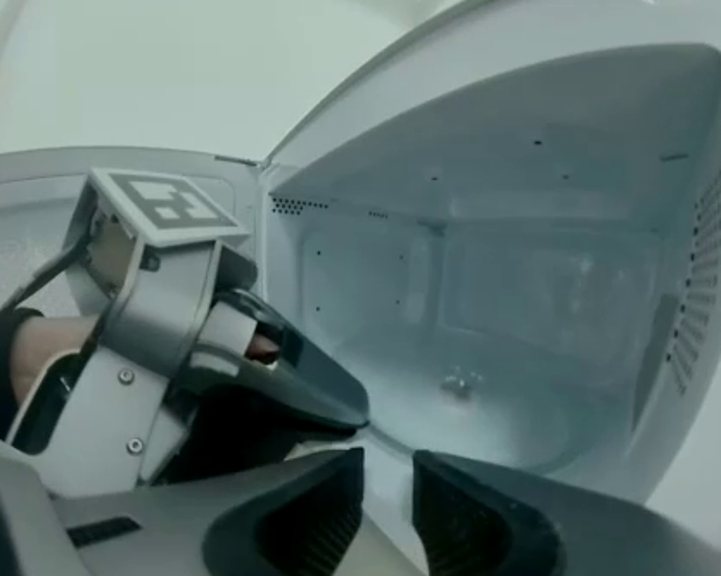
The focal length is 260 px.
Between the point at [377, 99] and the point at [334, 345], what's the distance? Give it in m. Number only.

0.252

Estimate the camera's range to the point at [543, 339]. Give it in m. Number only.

0.263

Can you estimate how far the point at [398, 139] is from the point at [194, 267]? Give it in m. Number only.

0.097

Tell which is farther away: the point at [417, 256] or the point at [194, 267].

point at [417, 256]

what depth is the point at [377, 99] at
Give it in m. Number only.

0.097

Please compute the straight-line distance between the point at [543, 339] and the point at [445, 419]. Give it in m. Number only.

0.177

